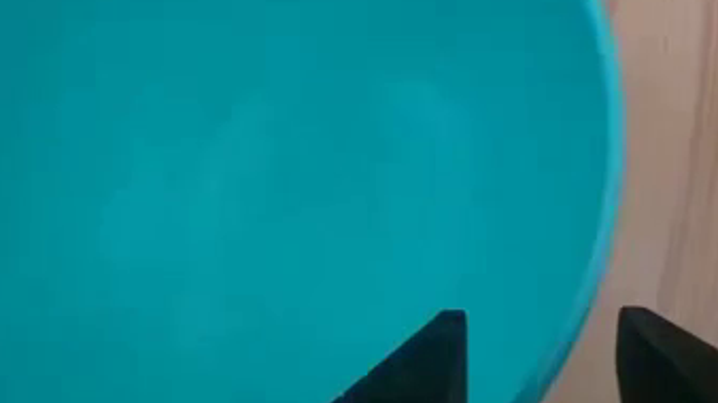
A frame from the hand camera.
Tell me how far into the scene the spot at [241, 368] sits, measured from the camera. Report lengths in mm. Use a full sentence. Relative to the camera, the spot at [241, 368] sits at a depth of 176mm.
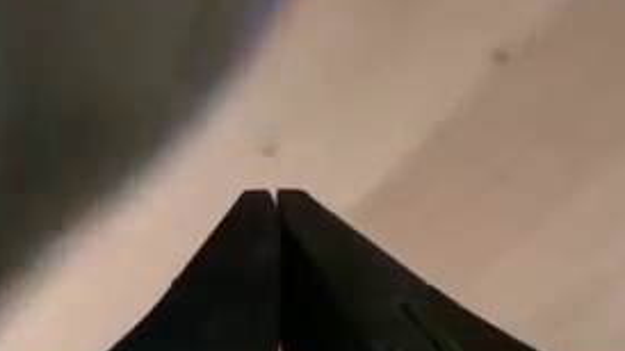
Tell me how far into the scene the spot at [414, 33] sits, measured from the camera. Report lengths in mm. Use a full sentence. Relative to the camera, the spot at [414, 33] sits at a depth of 239mm.
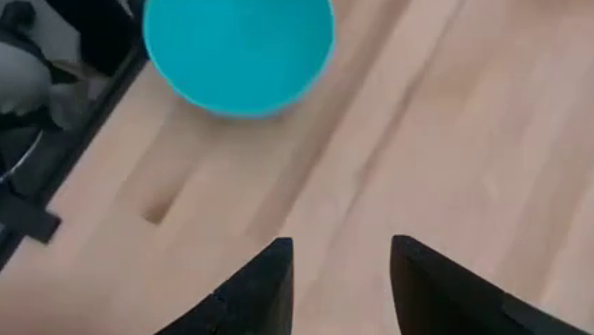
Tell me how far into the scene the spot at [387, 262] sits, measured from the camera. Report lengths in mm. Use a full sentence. Relative to the camera, the spot at [387, 262] sits at a depth of 391mm.
